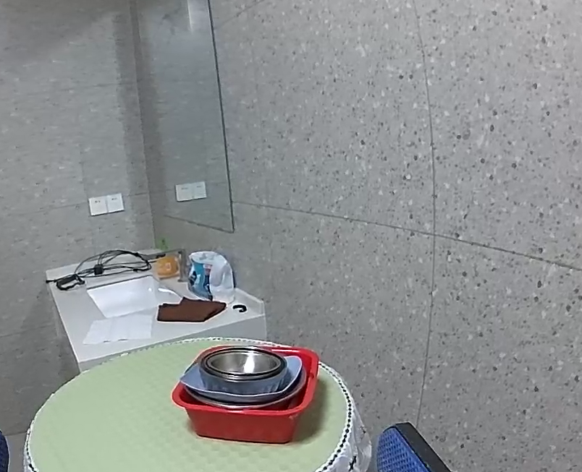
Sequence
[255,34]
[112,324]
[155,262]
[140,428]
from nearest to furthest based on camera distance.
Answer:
[140,428], [255,34], [112,324], [155,262]

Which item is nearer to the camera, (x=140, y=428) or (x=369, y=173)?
(x=140, y=428)

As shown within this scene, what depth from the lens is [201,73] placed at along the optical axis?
1.494 meters

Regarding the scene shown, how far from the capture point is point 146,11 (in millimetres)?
1839

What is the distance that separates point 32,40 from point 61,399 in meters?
1.858

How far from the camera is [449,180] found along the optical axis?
30.12 inches

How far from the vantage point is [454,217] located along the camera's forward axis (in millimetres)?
770

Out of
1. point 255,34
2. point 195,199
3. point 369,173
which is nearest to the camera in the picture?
point 369,173

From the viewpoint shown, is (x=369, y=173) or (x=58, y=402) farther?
(x=369, y=173)

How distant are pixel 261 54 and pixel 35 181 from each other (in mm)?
1365

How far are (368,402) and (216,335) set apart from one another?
1.720 ft

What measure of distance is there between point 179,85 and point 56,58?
0.773 meters

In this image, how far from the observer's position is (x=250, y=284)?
1463mm

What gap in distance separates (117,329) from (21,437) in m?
1.307

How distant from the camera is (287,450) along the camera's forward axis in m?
0.626

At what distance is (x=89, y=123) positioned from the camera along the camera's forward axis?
201.2 centimetres

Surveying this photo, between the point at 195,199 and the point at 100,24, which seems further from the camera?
the point at 100,24

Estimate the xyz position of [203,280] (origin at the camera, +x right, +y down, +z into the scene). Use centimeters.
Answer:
(-30.2, 15.5, 152.1)

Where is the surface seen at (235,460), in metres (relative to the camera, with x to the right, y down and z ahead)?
(-0.072, 0.333, 0.601)

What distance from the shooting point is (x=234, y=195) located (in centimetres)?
145.5

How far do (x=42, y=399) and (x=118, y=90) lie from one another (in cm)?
169.8

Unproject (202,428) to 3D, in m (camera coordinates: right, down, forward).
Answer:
(-0.133, 0.304, 0.649)

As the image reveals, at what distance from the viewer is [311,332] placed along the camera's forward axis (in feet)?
3.947
